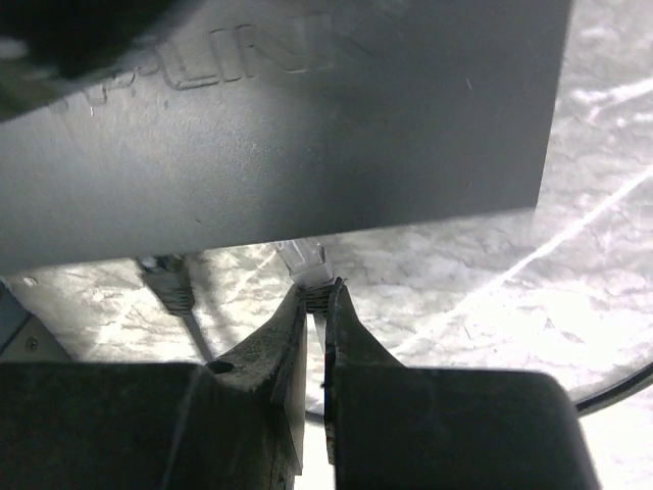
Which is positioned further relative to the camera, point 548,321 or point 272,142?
point 548,321

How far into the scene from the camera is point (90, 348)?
0.593 feet

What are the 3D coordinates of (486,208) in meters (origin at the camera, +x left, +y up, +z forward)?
(-0.040, 0.009, 0.107)

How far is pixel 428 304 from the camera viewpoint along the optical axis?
0.164 m

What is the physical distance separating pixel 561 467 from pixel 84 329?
19.1cm

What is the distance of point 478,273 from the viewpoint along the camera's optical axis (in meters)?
0.154

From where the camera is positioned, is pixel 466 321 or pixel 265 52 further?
pixel 466 321

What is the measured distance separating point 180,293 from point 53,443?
123 mm

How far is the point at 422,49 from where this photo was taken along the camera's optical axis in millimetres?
83

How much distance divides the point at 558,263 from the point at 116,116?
0.152m

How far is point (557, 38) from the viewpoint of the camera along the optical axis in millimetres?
84

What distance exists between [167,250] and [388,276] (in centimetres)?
8.1

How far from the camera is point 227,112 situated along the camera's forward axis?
8.9cm

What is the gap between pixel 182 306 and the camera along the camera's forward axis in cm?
15.4

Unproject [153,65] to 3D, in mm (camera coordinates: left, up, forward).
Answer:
(38, 37, 84)

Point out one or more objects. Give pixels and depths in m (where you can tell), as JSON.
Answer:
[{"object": "clear plug", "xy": [304, 260]}, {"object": "dark switch", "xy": [306, 133], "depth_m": 0.093}]

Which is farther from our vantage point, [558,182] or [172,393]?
[558,182]

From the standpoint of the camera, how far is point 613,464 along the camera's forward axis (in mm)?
251
